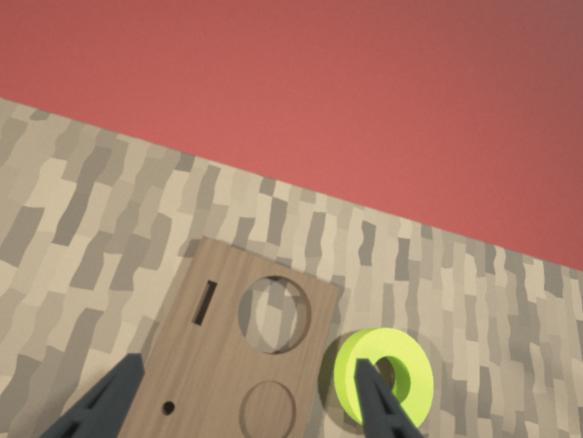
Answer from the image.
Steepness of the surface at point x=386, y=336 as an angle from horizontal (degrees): 0°
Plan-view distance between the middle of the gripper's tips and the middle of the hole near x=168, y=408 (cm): 5 cm
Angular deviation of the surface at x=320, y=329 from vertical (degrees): 90°
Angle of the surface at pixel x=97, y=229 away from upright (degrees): 90°
